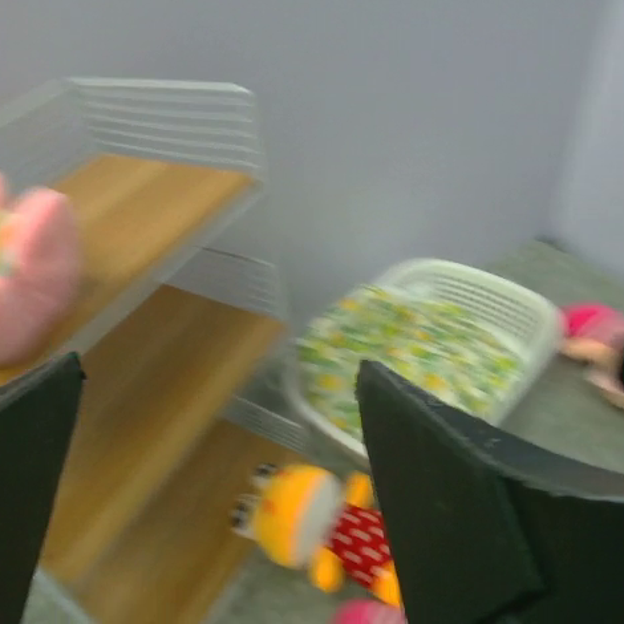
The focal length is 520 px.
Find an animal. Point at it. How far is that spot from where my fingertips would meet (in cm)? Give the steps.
Where the fingertips would meet: at (217, 370), depth ~ 14.9 cm
Animal: at (315, 523), depth ~ 54.3 cm
Ahead = object depth - fingertip depth = 54.3 - 14.9 = 39.4 cm
Right of the fingertips ~ 8.7 cm
Down from the fingertips ~ 20.8 cm
Total distance = sqrt(ahead**2 + right**2 + down**2) = sqrt(39.4**2 + 8.7**2 + 20.8**2) = 45.4 cm
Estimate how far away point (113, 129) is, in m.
0.481
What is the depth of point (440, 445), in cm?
8.9
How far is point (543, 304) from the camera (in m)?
0.695
